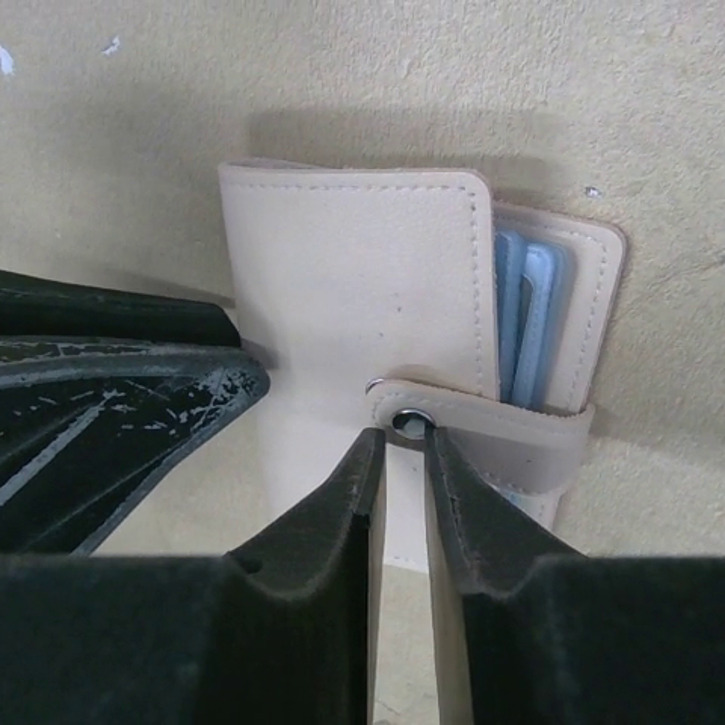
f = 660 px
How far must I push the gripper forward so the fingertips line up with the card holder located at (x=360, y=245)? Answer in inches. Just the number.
1.0

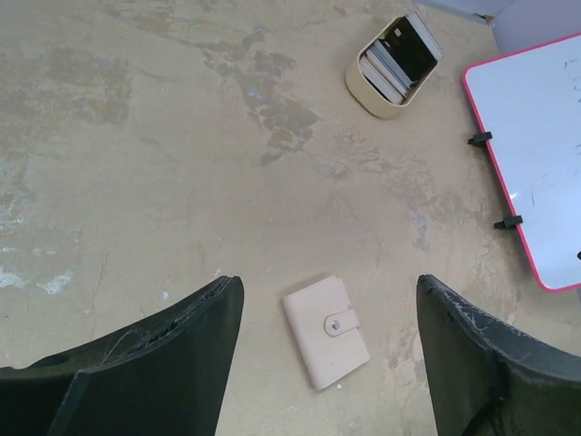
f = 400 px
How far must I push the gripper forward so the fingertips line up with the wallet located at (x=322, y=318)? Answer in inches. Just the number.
5.4

